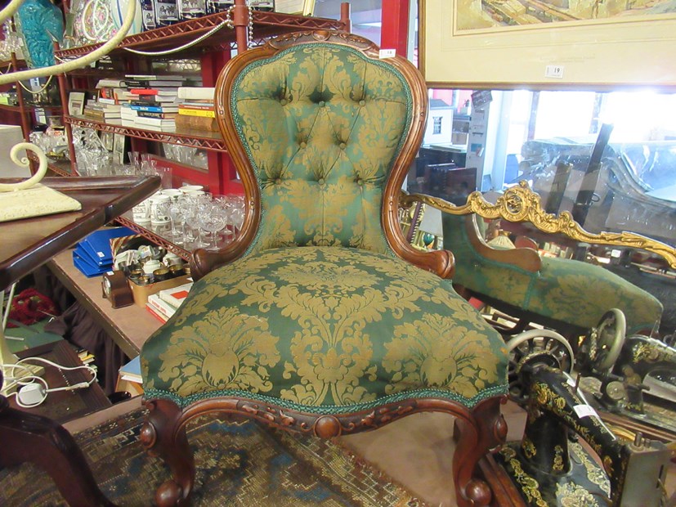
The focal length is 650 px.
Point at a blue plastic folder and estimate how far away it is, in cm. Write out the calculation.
Position in the image: (102, 244)
Edges: (88, 256), (127, 227)
Size in the image = sqrt((127 - 88)**2 + (256 - 227)**2) = 49 px
Physical size ~ 17.8 cm
Depth = focal length * physical size / size in the image = 650 * 17.8 / 49 = 236.1 cm
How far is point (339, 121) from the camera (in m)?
1.462
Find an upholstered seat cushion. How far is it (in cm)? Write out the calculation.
Position in the image: (323, 334)
Edges: (154, 334), (499, 337)
Size in the image = sqrt((499 - 154)**2 + (337 - 334)**2) = 345 px
Physical size ~ 60.6 cm
Depth = focal length * physical size / size in the image = 650 * 60.6 / 345 = 114.2 cm
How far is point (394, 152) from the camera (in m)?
1.455
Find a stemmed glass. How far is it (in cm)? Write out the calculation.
Position in the image: (194, 221)
Edges: (194, 196), (195, 248)
Size in the image = sqrt((195 - 194)**2 + (248 - 196)**2) = 52 px
Physical size ~ 15.2 cm
Depth = focal length * physical size / size in the image = 650 * 15.2 / 52 = 190.0 cm
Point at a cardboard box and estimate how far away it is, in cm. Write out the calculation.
Position in the image: (155, 289)
Edges: (134, 295), (190, 276)
Size in the image = sqrt((190 - 134)**2 + (295 - 276)**2) = 59 px
Physical size ~ 19.2 cm
Depth = focal length * physical size / size in the image = 650 * 19.2 / 59 = 211.5 cm
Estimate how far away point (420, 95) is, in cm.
143.1
